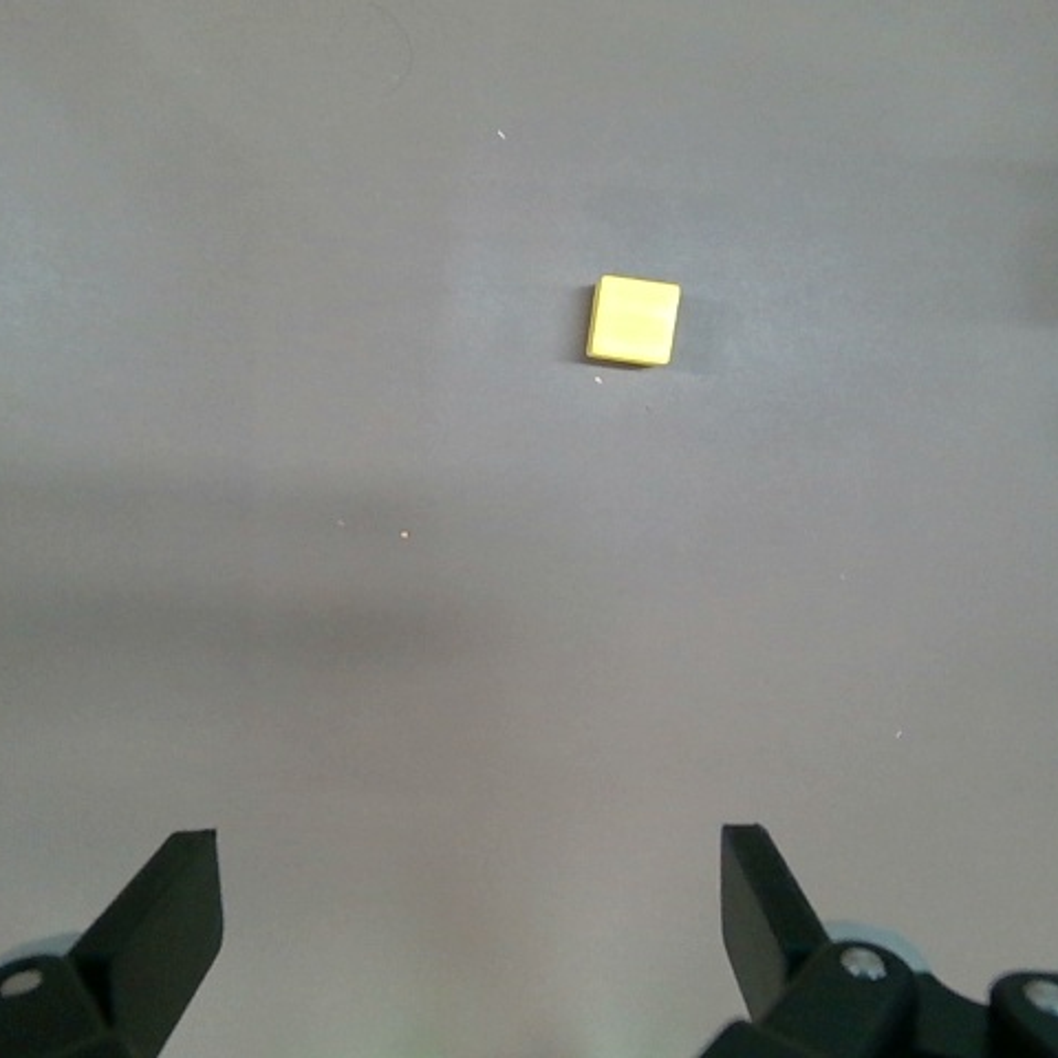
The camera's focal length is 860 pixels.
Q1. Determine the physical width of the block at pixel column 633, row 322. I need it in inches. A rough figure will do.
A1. Probably around 2 inches.

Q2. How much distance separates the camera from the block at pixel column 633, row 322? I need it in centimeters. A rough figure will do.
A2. 54 centimeters, roughly.

